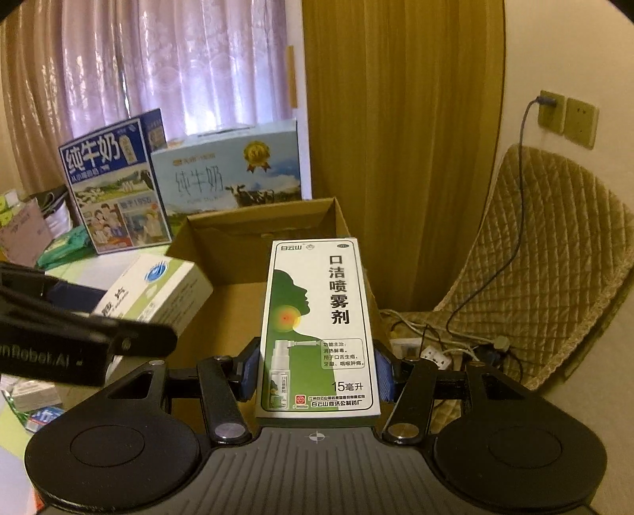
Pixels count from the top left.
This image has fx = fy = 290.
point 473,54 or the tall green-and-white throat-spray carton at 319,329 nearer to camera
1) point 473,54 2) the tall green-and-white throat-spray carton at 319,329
2
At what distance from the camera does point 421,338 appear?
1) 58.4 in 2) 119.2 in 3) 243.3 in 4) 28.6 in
4
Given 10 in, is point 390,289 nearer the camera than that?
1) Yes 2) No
2
